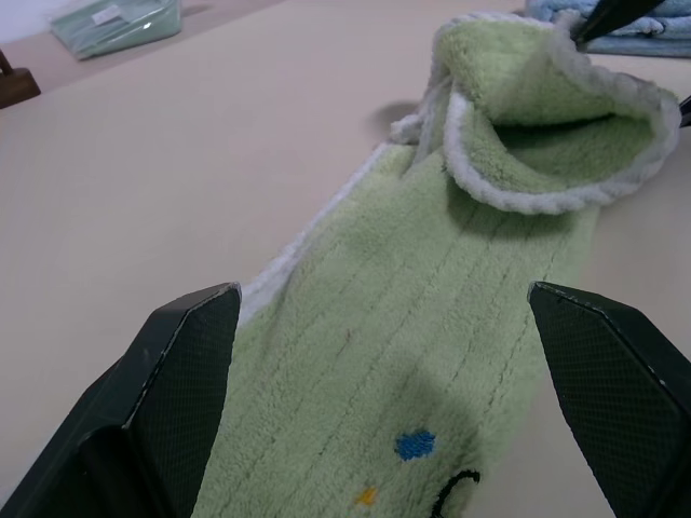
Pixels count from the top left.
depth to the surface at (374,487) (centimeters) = 10.9
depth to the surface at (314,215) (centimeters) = 19.6
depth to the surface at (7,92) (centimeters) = 34.2
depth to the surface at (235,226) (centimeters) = 19.6
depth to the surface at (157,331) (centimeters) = 6.9
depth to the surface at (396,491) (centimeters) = 10.8
